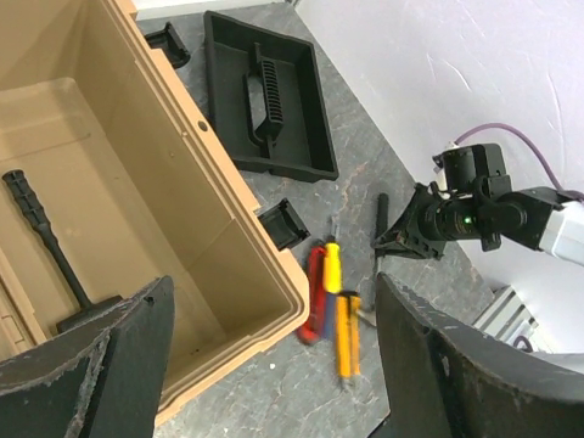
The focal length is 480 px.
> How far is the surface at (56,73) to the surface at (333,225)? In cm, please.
44.8 centimeters
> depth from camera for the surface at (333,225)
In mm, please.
761 millimeters
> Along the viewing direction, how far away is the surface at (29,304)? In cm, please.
35.0 centimeters
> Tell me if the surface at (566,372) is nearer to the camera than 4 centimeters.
no
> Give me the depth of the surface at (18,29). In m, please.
0.508 meters
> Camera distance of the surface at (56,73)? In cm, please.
60.5 centimeters
